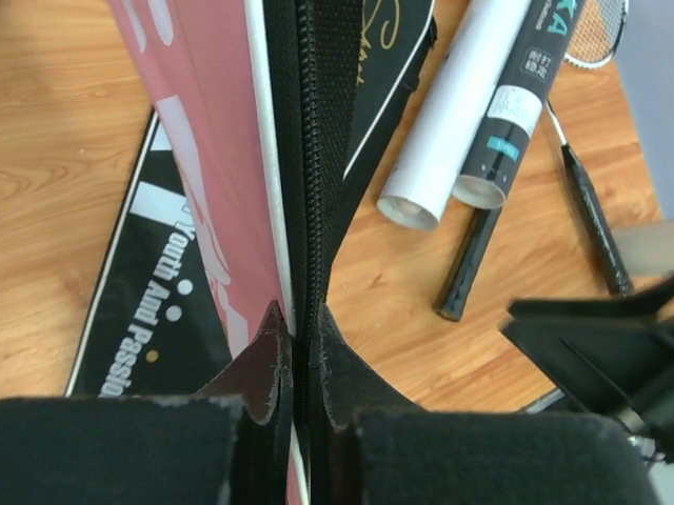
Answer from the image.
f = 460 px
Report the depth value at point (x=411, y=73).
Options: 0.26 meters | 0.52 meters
0.52 meters

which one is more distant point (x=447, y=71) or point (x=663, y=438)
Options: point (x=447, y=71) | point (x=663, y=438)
point (x=447, y=71)

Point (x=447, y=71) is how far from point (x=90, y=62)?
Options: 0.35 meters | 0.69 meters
0.35 meters

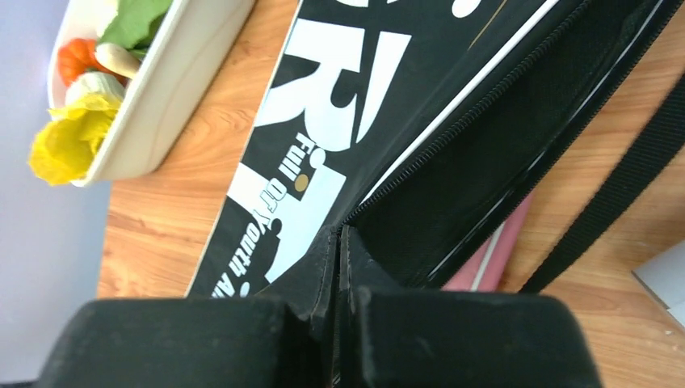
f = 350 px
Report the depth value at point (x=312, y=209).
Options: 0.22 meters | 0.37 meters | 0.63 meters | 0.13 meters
0.22 meters

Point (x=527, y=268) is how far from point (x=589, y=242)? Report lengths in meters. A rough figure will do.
0.03 meters

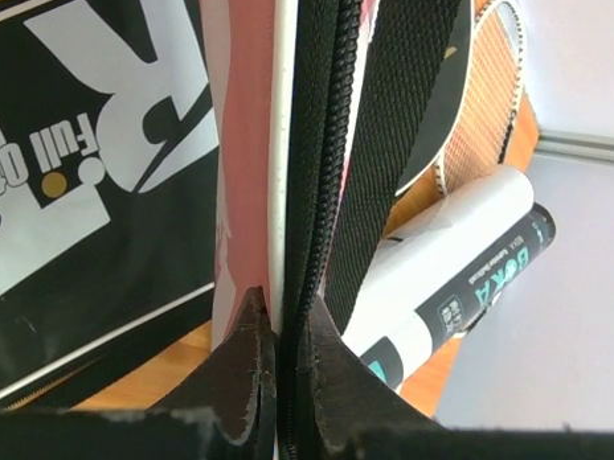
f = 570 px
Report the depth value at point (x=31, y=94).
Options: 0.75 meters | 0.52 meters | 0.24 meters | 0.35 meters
0.24 meters

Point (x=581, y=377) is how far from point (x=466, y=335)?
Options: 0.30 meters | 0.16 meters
0.16 meters

